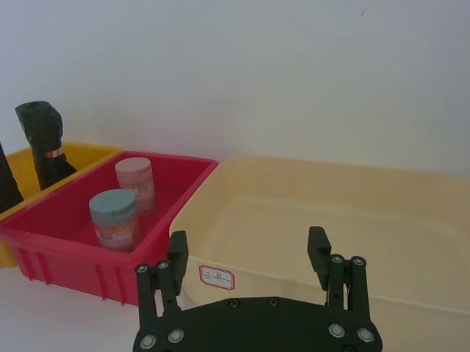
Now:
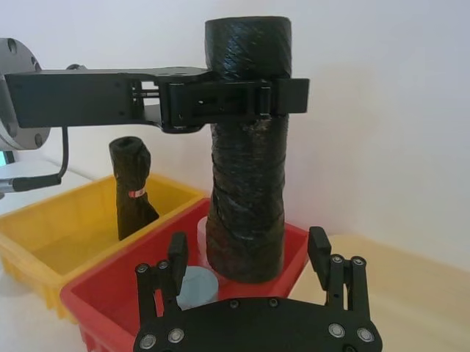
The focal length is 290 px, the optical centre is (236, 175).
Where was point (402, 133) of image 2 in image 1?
[262, 65]
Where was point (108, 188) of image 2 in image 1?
[23, 160]
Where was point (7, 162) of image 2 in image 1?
out of view
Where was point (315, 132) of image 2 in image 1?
[201, 76]
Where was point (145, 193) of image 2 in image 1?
[62, 154]
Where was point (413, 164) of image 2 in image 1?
[274, 89]
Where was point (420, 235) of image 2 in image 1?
[291, 145]
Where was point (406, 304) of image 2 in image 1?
[291, 201]
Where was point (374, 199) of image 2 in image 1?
[255, 123]
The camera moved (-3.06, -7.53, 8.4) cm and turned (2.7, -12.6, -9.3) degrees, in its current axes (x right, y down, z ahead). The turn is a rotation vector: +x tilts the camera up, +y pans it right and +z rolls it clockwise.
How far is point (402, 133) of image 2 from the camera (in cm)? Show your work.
In image 1: (262, 65)
Lens distortion: small
Without the rotation = (262, 65) rotated by (-2.7, 12.6, 9.3) degrees = (345, 86)
Disparity in x = 345 - 402 = -57 px
Pixels from centre = 345 - 236 = 109 px
Depth = (focal length * move right - pixels from centre * move ahead) / disparity = (290 * (-3.06) - 109 * 8.4) / (-57) = (-887.4 - 915.6) / (-57) = -1803 / (-57) = 31.6 cm
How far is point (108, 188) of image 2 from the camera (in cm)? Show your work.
In image 1: (23, 160)
Lens distortion: small
Without the rotation = (23, 160) rotated by (-2.7, 12.6, 9.3) degrees = (112, 149)
Disparity in y = 149 - 188 = -39 px
Pixels from centre = 149 - 175 = -26 px
Depth = (focal length * move down - pixels from centre * move ahead) / disparity = (290 * (-7.53) - (-26) * 8.4) / (-39) = (-2183.7 - (-218.4)) / (-39) = -1965.3 / (-39) = 50.4 cm
